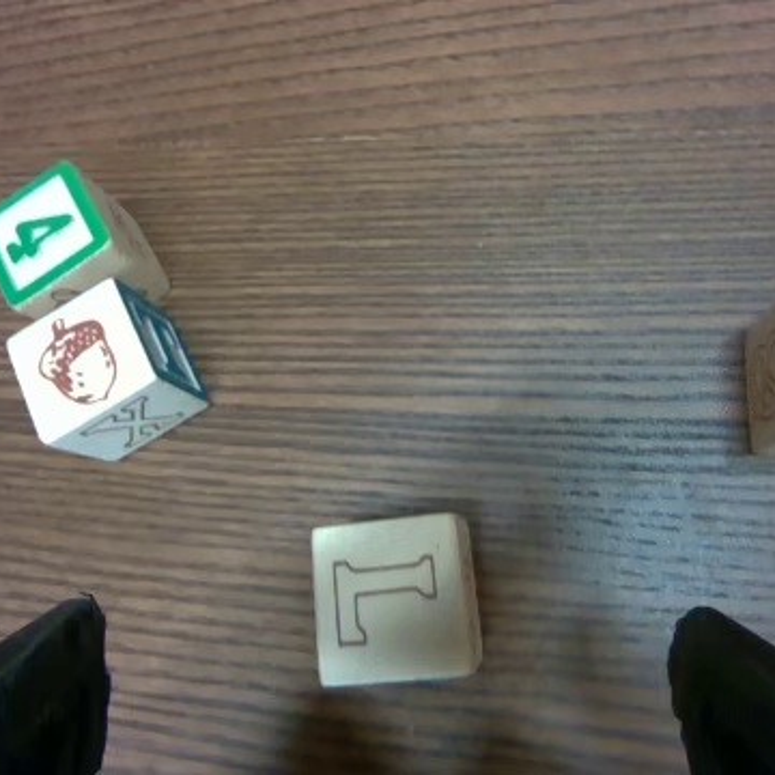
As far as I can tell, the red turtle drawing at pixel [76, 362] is 16.1 centimetres from the camera.
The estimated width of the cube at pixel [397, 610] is 3.1 centimetres.
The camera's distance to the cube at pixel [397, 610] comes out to 13.4 centimetres.
